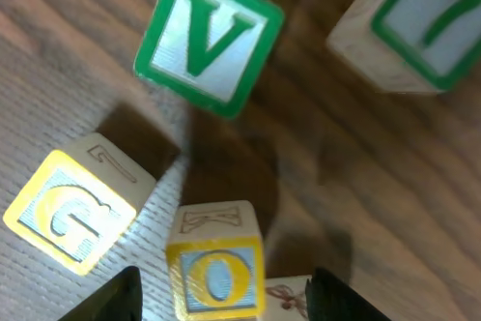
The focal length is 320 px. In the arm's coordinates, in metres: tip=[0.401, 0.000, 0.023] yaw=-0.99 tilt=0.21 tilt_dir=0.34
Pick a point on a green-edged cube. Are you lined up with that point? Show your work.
Green-edged cube: at (288, 319)
Spot straight below the gripper: (218, 280)
Error right in the image ≈ 0.026 m
Error up in the image ≈ -0.024 m
Image right, in the arm's axes = (cos(yaw), sin(yaw)) = (cos(-0.99), sin(-0.99)) = (0.549, -0.836)
Image up, in the arm's axes = (-sin(yaw), cos(yaw)) = (0.836, 0.549)
Move = error right × image right + error up × image up = 0.026 × (0.549, -0.836) + (-0.024) × (0.836, 0.549) = (-0.006, -0.035) m
Goal = tip + move = (0.401, 0.000) + (-0.006, -0.035) = (0.395, -0.035) m
Distance to move = √((-0.006)² + (-0.035)²) = 0.036 m
Lined up (within 0.02 m)? 0.036 ≥ 0.02, so no
